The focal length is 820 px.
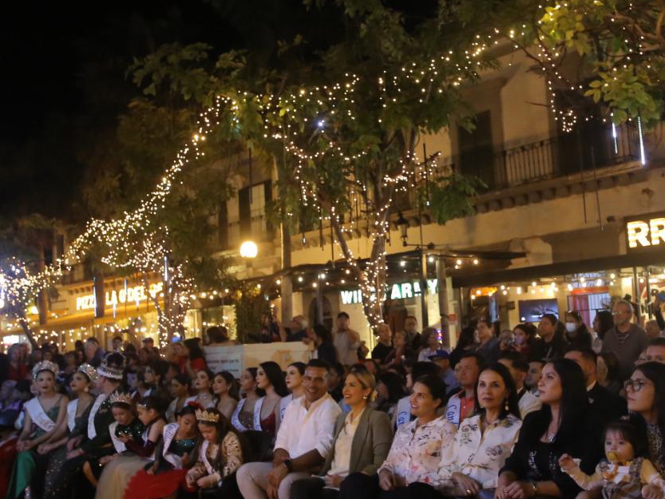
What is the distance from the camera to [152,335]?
28.1 metres

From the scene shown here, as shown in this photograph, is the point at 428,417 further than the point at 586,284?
No

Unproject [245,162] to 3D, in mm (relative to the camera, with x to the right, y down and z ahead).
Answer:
(-2553, -2587, 24965)

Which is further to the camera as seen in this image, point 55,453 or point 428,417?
point 55,453

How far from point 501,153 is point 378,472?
43.3 ft

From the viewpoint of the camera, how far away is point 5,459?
975 cm

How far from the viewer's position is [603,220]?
15727mm

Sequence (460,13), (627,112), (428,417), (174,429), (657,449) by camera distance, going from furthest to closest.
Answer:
(460,13), (627,112), (174,429), (428,417), (657,449)

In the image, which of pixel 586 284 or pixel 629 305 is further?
pixel 586 284

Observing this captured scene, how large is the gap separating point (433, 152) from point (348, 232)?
3187 millimetres

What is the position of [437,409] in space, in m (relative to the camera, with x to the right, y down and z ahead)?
(0.74, 1.12, 5.69)

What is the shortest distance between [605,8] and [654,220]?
6.07 m

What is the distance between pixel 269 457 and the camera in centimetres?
727

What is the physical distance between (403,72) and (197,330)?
15.9 meters

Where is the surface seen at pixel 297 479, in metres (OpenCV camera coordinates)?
(-0.26, 1.75, 6.27)

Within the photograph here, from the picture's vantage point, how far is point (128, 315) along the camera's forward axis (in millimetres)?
28784

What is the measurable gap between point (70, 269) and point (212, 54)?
435 inches

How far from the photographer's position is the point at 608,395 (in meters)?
4.92

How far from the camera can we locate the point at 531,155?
17252 mm

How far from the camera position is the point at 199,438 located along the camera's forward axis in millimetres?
7689

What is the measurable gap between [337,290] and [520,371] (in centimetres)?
1539

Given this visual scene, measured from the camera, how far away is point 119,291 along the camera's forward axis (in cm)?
2927

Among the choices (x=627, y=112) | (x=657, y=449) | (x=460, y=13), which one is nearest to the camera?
(x=657, y=449)
